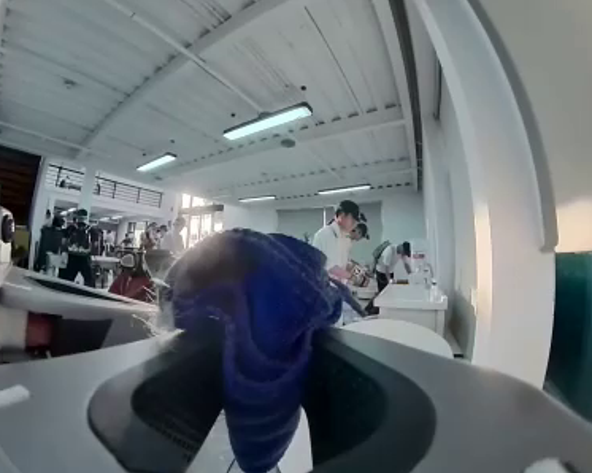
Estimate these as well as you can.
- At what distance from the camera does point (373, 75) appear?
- Maybe 2.17 metres.
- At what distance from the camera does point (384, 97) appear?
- Depth: 2.55 metres.
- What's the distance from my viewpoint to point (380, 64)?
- Close to 2.01 metres.
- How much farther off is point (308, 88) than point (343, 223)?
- by 0.33 metres
